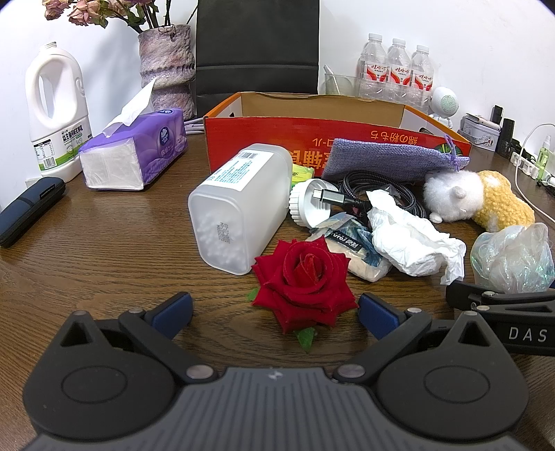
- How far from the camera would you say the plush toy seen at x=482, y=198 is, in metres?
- 0.211 metres
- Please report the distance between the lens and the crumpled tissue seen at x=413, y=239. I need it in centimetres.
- 16.4 centimetres
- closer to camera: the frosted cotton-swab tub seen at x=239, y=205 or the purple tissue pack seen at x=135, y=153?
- The frosted cotton-swab tub
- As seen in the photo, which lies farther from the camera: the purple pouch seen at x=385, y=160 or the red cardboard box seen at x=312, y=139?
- The red cardboard box
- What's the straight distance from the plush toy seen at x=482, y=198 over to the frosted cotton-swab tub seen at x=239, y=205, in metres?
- 0.250 metres
